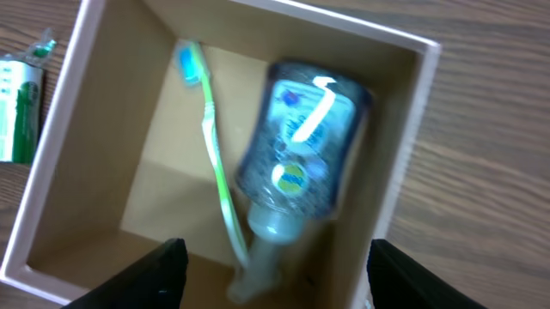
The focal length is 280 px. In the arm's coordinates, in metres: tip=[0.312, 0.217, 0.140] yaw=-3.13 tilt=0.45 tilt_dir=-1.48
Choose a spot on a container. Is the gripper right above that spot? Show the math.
Container: at (121, 194)
Where the gripper would land: (278, 205)
Offset right in the image ≈ -0.137 m
Offset up in the image ≈ 0.001 m
Image right, in the arm's axes = (cos(yaw), sin(yaw)) = (cos(-3.13), sin(-3.13)) = (-1.000, -0.012)
Image up, in the arm's axes = (-sin(yaw), cos(yaw)) = (0.012, -1.000)
Move = offset right · image right + offset up · image up = -0.137 · (-1.000, -0.012) + 0.001 · (0.012, -1.000) = (0.137, 0.001) m
Goal = tip + move = (0.312, 0.217) + (0.137, 0.001) = (0.449, 0.218) m
Length of the move = √(0.137² + 0.001²) = 0.137 m
Lined up (within 0.02 m)? 0.137 ≥ 0.02, so no
